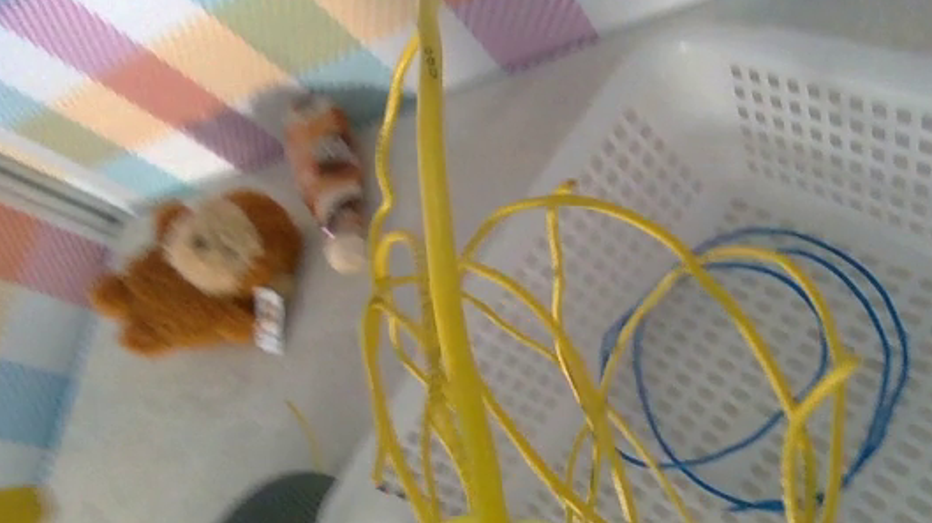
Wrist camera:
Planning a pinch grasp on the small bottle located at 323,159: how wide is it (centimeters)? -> It's about 5.4 centimeters across.
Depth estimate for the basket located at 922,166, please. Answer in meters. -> 0.304 meters or so.
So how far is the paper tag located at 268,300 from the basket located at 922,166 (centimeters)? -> Roughly 49.8 centimeters.
